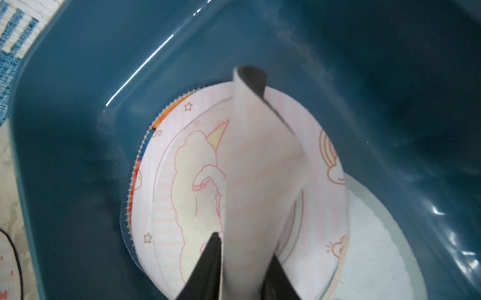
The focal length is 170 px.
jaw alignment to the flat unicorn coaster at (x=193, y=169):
left by 38 mm; up by 12 mm
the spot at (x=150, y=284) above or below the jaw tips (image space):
below
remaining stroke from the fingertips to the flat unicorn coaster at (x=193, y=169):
54 mm
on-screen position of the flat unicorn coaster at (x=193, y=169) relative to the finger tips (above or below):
above
